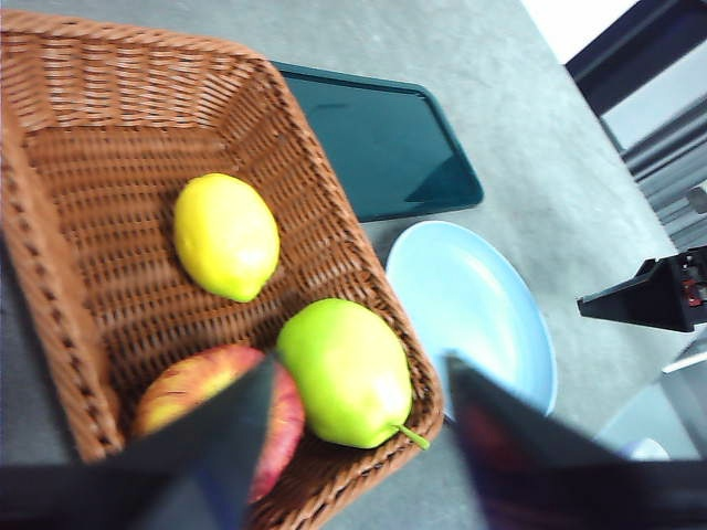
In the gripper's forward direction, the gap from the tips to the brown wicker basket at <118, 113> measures 22.1cm.
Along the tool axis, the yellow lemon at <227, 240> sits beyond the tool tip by 14.6cm.
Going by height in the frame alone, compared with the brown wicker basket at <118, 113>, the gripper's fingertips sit lower.
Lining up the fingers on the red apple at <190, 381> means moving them 7.2cm to the left and 4.9cm down.
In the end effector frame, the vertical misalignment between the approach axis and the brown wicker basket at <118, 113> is 5.0cm up.
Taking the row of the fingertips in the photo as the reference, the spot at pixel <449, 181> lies above it.
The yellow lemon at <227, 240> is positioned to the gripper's left.
